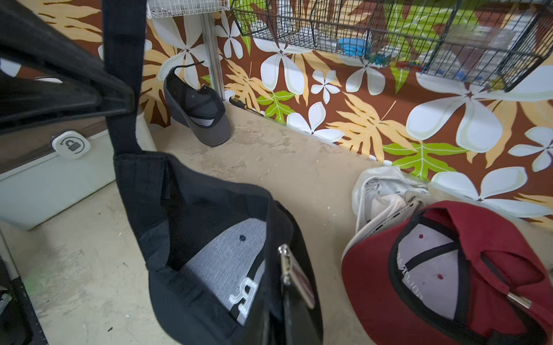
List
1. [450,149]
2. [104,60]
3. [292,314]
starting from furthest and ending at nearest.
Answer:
[450,149] > [104,60] > [292,314]

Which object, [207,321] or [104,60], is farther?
[207,321]

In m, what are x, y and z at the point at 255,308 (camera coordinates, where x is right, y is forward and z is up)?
(-0.007, 0.070, -0.046)

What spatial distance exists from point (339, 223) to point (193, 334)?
33.5cm

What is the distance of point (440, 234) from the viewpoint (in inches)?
13.82

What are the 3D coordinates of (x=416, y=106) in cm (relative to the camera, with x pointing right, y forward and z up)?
(36.2, 49.6, 15.7)

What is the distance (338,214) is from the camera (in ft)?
1.513

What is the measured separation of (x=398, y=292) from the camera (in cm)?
31.0

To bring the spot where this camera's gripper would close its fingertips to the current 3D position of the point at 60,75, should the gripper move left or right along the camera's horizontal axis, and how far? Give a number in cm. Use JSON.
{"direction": "left", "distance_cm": 9.4}

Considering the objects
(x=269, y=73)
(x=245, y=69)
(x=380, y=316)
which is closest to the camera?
(x=380, y=316)

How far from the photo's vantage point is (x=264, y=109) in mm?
808

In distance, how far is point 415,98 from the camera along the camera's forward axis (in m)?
0.488

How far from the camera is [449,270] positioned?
0.343 metres

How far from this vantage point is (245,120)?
0.747 metres

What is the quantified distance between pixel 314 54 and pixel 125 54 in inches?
23.11

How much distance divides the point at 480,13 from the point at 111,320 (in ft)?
2.660

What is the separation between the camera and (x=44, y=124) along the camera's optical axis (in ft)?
0.308

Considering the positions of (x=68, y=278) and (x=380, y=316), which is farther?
(x=68, y=278)

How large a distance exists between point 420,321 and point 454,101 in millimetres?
443

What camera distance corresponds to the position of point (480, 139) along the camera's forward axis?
457mm

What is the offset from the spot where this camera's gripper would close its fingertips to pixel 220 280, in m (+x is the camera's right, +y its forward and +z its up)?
(-0.066, 0.136, -0.070)

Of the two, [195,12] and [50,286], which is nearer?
[50,286]

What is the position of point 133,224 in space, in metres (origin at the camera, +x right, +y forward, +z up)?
(-0.120, 0.165, -0.042)

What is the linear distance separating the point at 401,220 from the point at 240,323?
0.954 feet

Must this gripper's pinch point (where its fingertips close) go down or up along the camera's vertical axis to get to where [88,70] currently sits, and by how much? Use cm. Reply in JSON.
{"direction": "up", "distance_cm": 9.4}

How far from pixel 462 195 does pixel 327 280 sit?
0.470 metres

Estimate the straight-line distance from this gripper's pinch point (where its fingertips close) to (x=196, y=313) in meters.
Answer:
0.171
